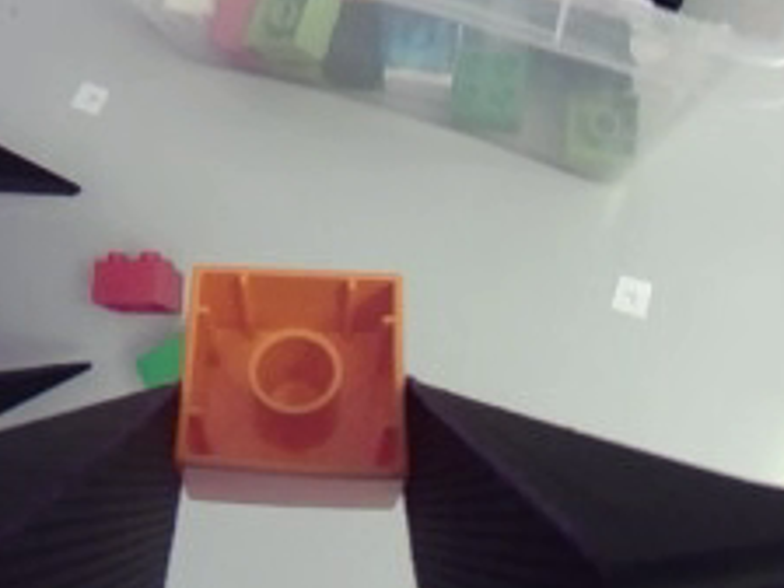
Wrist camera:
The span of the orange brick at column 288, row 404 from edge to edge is 0.028 m.
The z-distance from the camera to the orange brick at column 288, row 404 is 0.100 m.
